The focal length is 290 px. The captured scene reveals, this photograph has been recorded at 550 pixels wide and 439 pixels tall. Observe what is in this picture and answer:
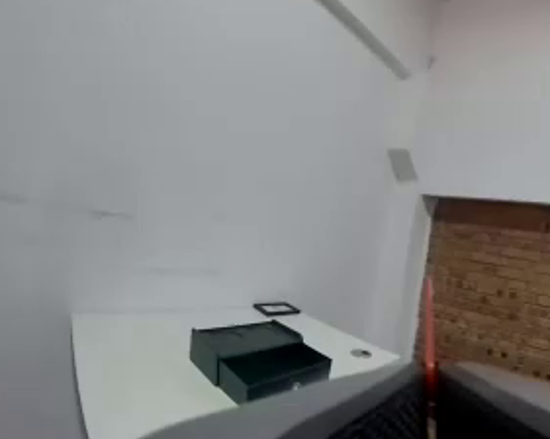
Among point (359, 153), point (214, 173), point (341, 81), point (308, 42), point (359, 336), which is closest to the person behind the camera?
point (214, 173)

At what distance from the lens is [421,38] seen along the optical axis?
151.4 cm

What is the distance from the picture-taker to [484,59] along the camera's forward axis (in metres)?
1.27

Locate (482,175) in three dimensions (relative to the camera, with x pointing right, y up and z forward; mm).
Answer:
(999, 236, 1205)

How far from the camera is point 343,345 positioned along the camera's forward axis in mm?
876

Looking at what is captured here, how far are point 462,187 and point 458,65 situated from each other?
0.79 metres

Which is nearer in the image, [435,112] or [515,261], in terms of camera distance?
[515,261]

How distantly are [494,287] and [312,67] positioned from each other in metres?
1.41

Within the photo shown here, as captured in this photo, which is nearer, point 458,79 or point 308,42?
point 308,42

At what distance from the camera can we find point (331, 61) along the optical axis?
126.2cm

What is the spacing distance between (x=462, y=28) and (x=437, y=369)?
6.976ft

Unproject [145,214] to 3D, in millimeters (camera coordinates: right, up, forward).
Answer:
(-391, 15, 960)

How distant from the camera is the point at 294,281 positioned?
1296 mm

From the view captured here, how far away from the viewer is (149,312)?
985mm

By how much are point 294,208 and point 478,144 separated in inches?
39.33

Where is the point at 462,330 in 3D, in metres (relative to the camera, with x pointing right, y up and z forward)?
(0.970, -0.632, 1.322)

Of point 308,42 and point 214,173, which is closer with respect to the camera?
point 214,173

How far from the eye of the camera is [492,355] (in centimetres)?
116.0

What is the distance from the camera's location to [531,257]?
1.07 m

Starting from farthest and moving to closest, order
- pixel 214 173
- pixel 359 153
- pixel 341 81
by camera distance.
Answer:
pixel 359 153 → pixel 341 81 → pixel 214 173

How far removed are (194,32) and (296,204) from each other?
0.73 m

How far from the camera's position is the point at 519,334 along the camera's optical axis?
3.480 ft

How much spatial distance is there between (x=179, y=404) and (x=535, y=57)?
1993mm
